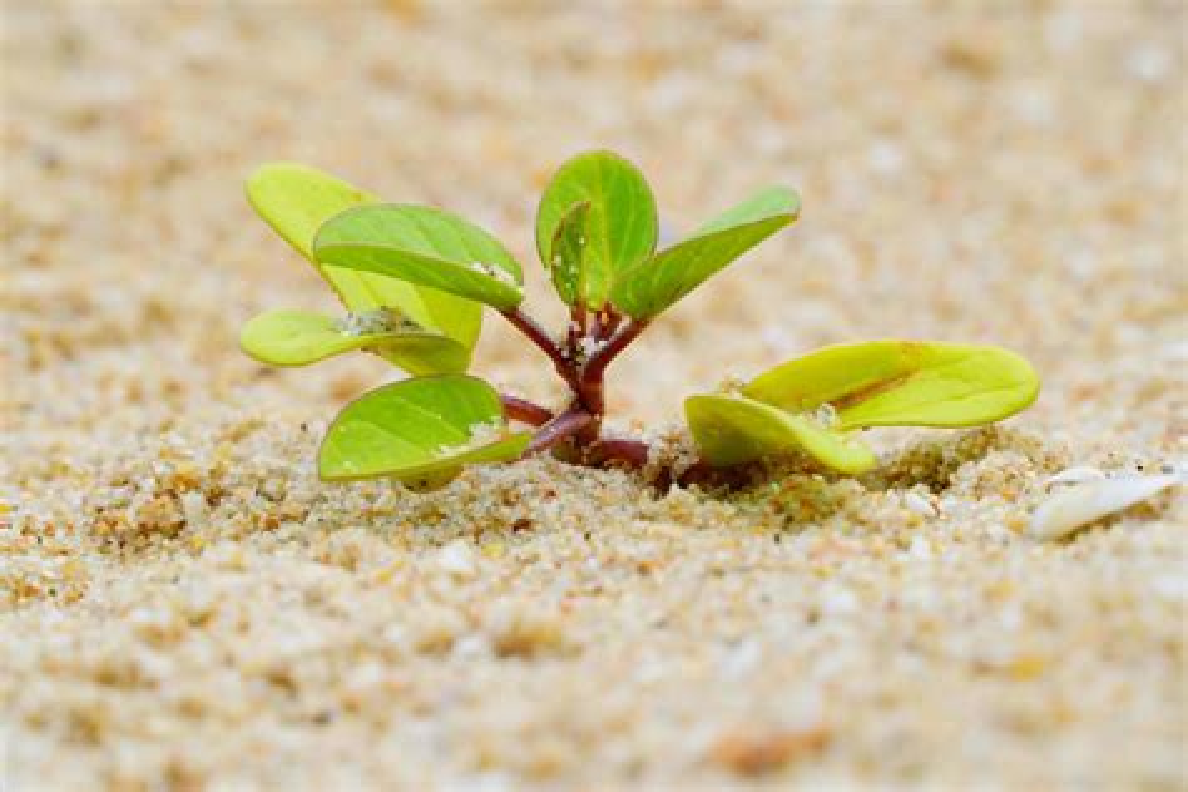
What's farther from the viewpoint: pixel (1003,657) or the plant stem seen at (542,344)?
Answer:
plant stem seen at (542,344)
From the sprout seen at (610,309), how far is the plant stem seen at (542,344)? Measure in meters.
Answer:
0.010
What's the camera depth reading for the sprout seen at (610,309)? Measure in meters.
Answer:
0.305
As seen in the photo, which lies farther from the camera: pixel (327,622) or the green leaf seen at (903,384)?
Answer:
green leaf seen at (903,384)
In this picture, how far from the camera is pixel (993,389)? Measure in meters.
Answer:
0.299
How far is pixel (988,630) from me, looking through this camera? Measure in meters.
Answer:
0.248
